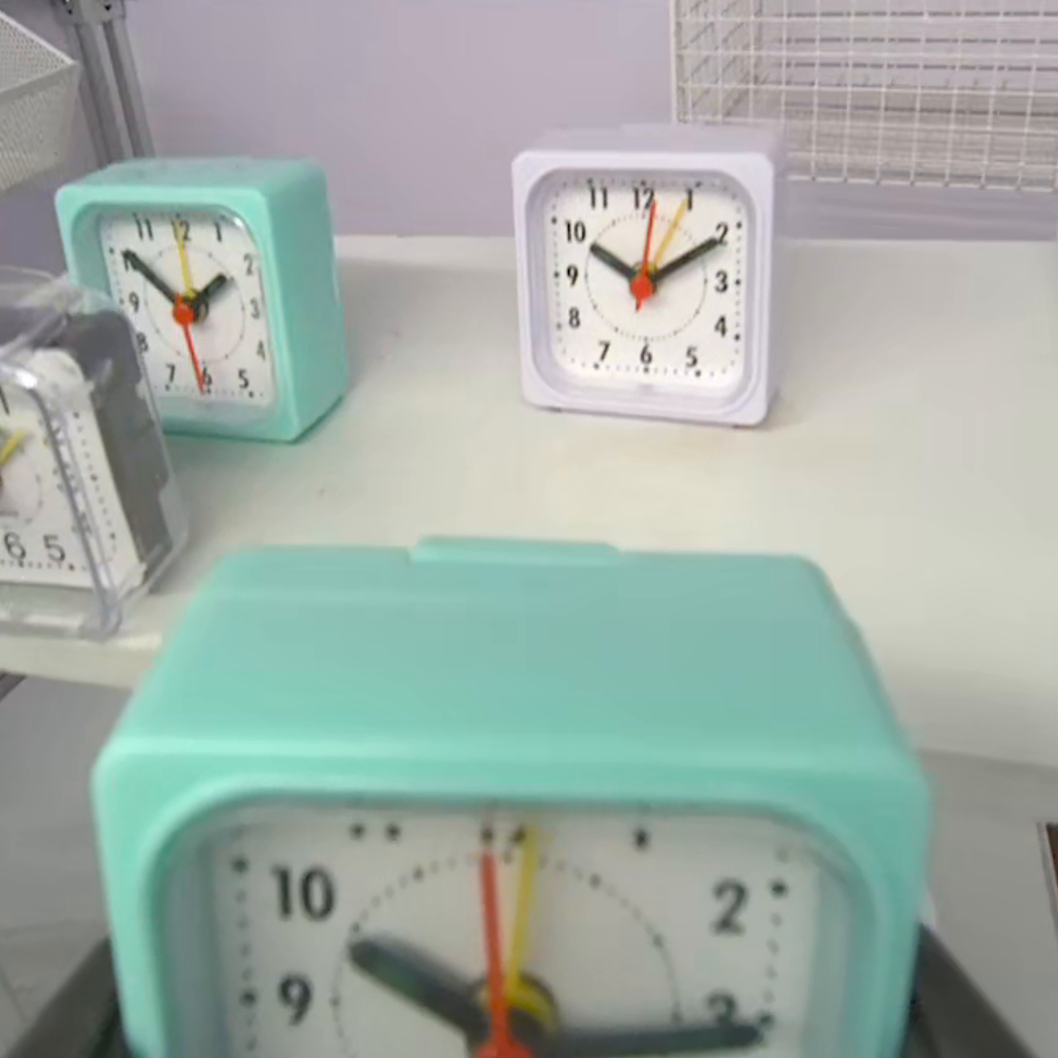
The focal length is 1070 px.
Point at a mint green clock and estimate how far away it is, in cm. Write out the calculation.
Location: (448, 770)
Edges: (116, 947), (914, 947)
Span in pixels = 914 - 116 = 798 px
Real span: about 5.5 cm
Distance from the camera = focal length * real span / span in pixels = 1070 * 5.5 / 798 = 7.4 cm
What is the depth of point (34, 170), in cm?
60.5
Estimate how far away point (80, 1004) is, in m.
0.080
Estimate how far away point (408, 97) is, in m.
0.708
